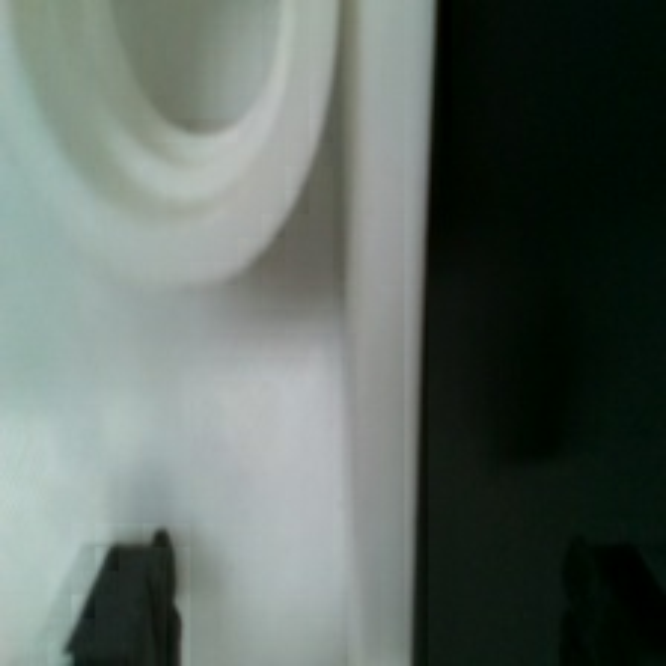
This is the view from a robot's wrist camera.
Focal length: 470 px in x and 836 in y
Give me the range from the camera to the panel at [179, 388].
In this image, the depth of the panel at [179, 388] is roughly 8.0 centimeters.
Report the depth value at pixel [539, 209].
Relative to the camera, pixel [539, 209] sits at a depth of 8.1 centimeters.
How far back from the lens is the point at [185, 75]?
Looking through the camera, the point at [185, 75] is about 6.9 centimeters away.
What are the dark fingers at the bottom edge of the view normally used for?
They are used for gripping and holding objects.
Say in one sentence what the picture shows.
It shows a blurry close view of white surfaces beside a very dark area, with dark gripper tips at the bottom.
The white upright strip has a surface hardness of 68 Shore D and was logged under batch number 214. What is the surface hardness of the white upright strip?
68 Shore D
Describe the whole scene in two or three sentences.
A blurry close-up shows a pale surface on the left with a rounded, ridged white shape at the top, next to a white upright strip. The right side is almost entirely black. Dark gripper tips poke in at the bottom left and bottom right.
